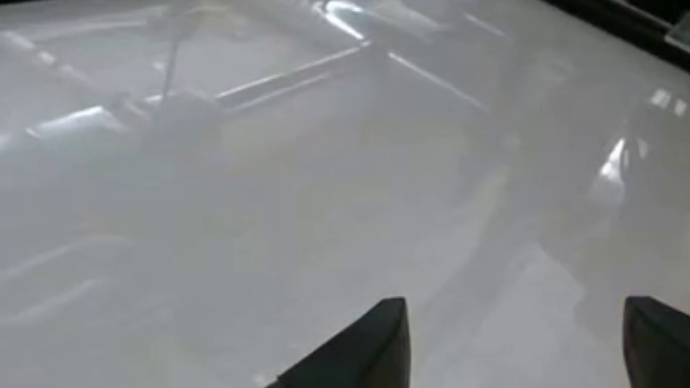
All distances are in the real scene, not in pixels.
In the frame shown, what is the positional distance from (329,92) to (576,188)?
0.523 ft

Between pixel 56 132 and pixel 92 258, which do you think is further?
pixel 56 132

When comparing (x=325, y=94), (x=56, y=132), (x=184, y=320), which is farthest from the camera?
(x=325, y=94)

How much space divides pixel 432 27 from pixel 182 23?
207 mm

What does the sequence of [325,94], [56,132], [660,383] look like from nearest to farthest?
[660,383]
[56,132]
[325,94]

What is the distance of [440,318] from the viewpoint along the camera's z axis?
9.69 inches

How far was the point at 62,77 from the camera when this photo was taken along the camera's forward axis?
0.33 meters

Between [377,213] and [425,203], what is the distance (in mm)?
29

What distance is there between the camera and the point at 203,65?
37.1 cm

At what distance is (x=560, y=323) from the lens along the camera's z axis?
25.7 cm

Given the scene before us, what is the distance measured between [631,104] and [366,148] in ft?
0.93

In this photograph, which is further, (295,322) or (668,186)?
(668,186)

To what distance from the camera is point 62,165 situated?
0.28m

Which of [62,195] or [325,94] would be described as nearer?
[62,195]

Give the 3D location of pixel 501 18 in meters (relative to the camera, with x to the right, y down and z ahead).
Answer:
(0.154, -0.172, 0.597)

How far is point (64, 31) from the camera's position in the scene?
0.36 m

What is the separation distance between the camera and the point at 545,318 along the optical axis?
25.9 centimetres

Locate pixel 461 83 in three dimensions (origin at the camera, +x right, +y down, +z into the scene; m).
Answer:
(0.085, -0.080, 0.443)

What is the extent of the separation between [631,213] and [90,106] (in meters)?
0.29

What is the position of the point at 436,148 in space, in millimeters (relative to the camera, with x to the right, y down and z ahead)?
(54, -27, 359)

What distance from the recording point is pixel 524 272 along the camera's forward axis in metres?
0.28

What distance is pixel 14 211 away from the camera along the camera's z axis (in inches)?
9.74

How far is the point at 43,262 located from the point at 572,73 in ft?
1.44
